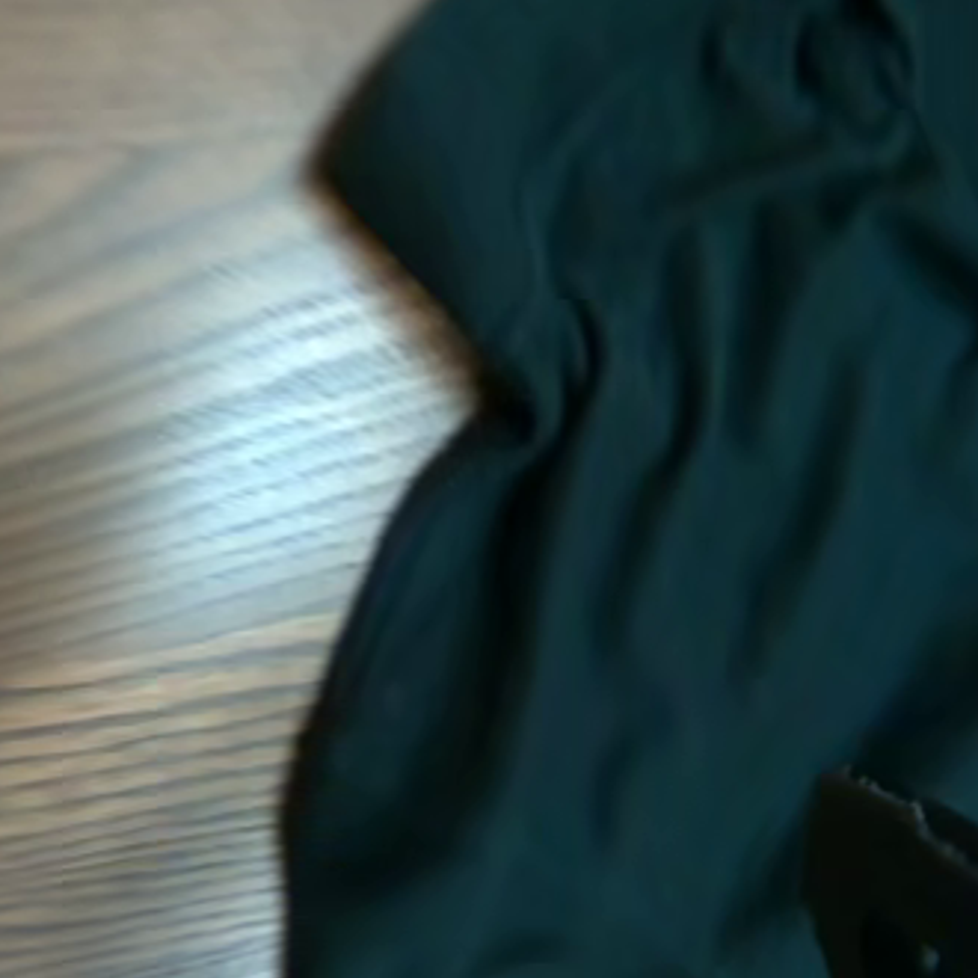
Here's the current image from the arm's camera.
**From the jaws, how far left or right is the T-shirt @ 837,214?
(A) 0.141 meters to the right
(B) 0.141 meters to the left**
A

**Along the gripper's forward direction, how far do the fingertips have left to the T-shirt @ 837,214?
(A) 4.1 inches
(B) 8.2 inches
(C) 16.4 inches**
B

